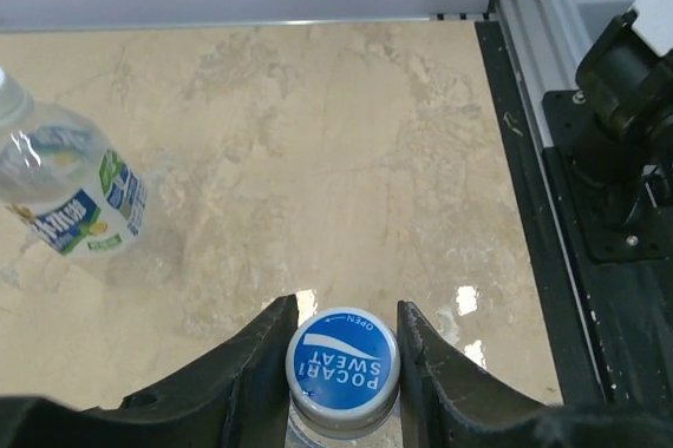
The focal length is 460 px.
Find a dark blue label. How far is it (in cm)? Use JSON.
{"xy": [342, 355], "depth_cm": 11.8}
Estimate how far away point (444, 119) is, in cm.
48.2
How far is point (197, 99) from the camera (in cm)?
49.6
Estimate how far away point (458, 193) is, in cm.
43.6
